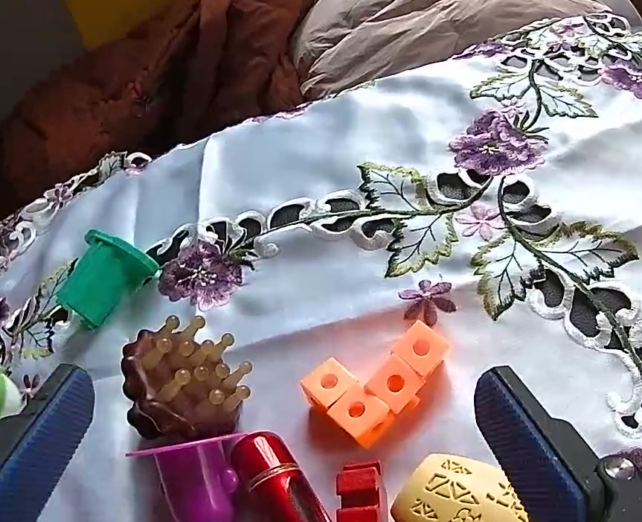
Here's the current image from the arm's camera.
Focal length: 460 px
Report the depth value at the surface at x=438, y=322.
22.2 centimetres
From where the camera stands, is the surface at x=134, y=319 or the surface at x=562, y=290 closer?
The surface at x=562, y=290
depth of the surface at x=594, y=311
19.7 centimetres
How far into the scene is the surface at x=631, y=407, counting from the camera?
16.3 centimetres
Calculate the distance from the surface at x=438, y=322 to the surface at x=631, y=407.
10.7 centimetres
How far does the camera sit from the surface at x=310, y=315?
24.6 centimetres
Along the viewing direction, how far away is the surface at x=338, y=357?
22.5 centimetres
